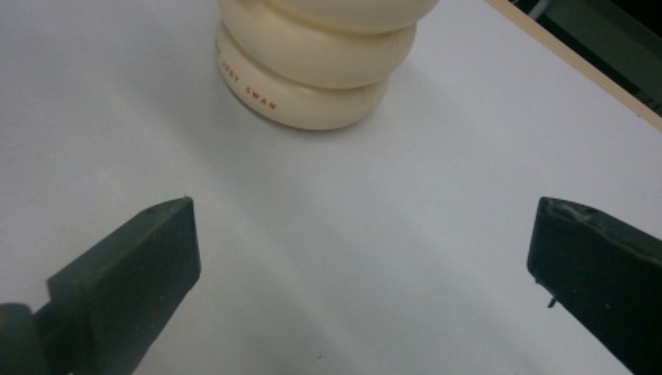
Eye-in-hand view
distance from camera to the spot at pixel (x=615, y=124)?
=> About 0.297 metres.
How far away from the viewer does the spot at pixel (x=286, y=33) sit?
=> Maybe 0.137 metres.
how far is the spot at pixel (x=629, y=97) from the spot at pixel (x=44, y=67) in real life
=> approx 0.533 metres
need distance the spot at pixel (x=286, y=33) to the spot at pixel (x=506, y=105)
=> Approximately 0.200 metres.
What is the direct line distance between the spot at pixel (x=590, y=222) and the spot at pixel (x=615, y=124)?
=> Best guess: 0.309 metres.
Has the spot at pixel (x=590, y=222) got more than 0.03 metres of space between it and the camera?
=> yes
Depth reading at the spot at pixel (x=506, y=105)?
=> The spot at pixel (x=506, y=105) sits about 0.264 metres away.
